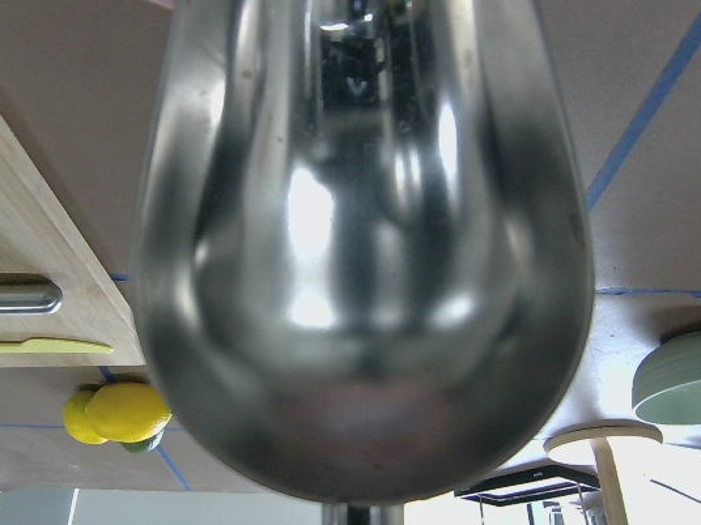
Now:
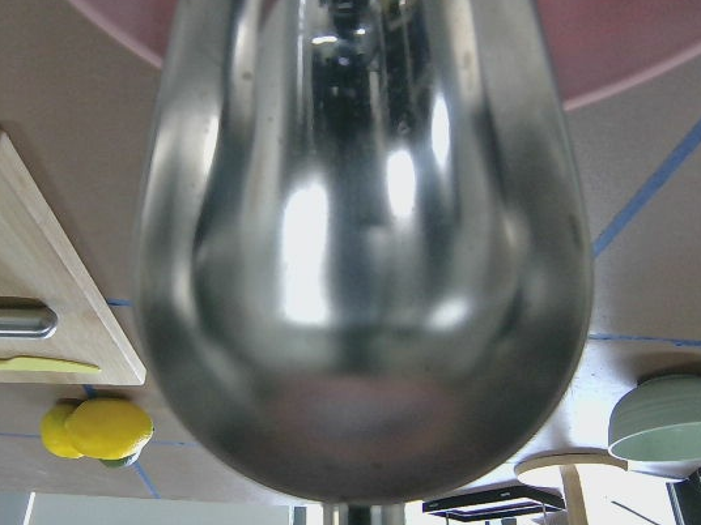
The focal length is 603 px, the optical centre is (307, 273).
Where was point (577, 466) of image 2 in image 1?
[608, 440]
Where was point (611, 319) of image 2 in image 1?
[622, 270]
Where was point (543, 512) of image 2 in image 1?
[579, 493]
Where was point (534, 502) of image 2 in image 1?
[569, 482]
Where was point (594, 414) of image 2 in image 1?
[618, 380]
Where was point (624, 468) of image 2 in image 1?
[659, 440]
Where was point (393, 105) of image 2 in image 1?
moved
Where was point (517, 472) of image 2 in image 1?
[547, 449]
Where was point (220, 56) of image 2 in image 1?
moved
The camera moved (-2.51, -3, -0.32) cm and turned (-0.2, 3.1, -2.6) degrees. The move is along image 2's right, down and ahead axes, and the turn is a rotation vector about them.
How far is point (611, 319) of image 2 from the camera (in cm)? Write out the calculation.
Match in image 1: (622, 270)
Lens distortion: small
Corrected for the turn = (622, 270) rotated by (0.2, -3.1, 2.6) degrees = (581, 281)
Shift in y = 281 - 319 = -38 px
Pixels from centre = 281 - 273 = 8 px
Depth = (focal length * move down - pixels from centre * move ahead) / shift = (603 * (-3) - 8 * (-0.32)) / (-38) = (-1809 - (-2.56)) / (-38) = -1806.44 / (-38) = 47.5 cm
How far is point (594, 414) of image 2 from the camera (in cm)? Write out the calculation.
Match in image 1: (618, 380)
Lens distortion: small
Corrected for the turn = (618, 380) rotated by (0.2, -3.1, 2.6) degrees = (573, 388)
Shift in y = 388 - 414 = -26 px
Pixels from centre = 388 - 273 = 115 px
Depth = (focal length * move down - pixels from centre * move ahead) / shift = (603 * (-3) - 115 * (-0.32)) / (-26) = (-1809 - (-36.8)) / (-26) = -1772.2 / (-26) = 68.2 cm
